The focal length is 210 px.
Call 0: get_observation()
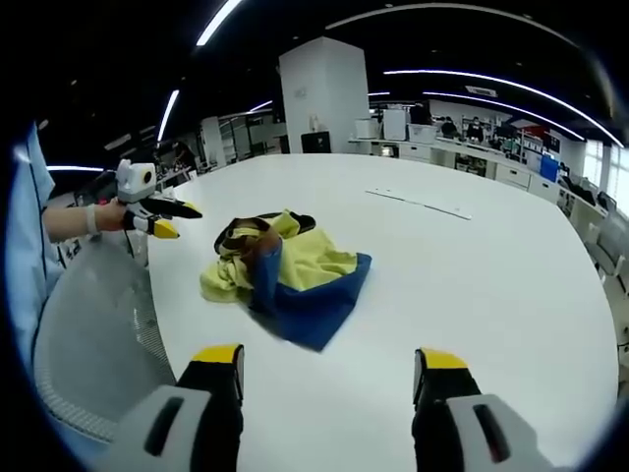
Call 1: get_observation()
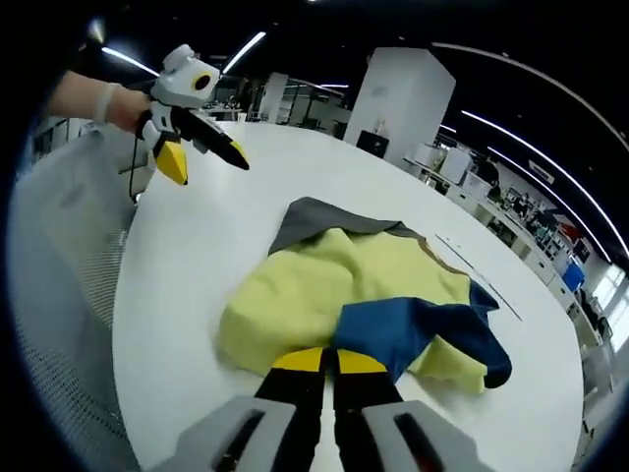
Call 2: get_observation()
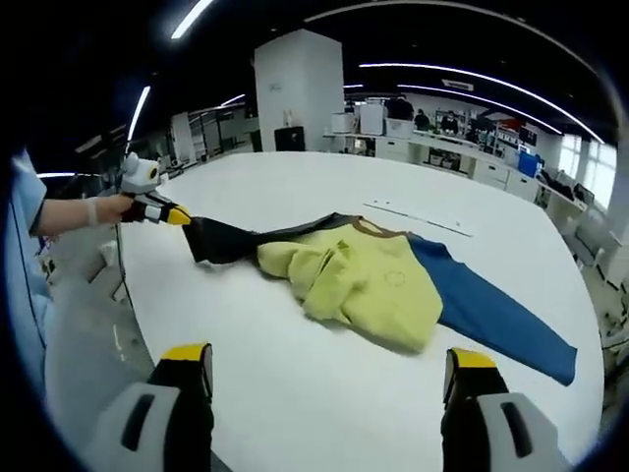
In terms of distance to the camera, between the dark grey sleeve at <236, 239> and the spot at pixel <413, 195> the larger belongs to the spot at pixel <413, 195>.
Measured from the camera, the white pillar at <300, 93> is 215.2 cm away.
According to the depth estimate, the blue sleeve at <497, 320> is 21.9 cm from the camera.
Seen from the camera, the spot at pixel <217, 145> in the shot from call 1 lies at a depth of 22.8 cm.
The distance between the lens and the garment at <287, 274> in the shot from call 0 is 25.4 cm.
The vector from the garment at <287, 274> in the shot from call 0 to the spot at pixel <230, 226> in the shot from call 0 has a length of 12.6 cm.
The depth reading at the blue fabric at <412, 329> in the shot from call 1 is 15.5 cm.
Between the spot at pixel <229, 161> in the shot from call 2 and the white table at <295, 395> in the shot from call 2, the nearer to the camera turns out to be the white table at <295, 395> in the shot from call 2.
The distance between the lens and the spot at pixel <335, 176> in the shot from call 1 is 54.5 cm.
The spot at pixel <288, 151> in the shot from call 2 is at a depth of 250.8 cm.
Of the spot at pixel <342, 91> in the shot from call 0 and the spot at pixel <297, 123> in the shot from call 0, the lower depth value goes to the spot at pixel <342, 91> in the shot from call 0.
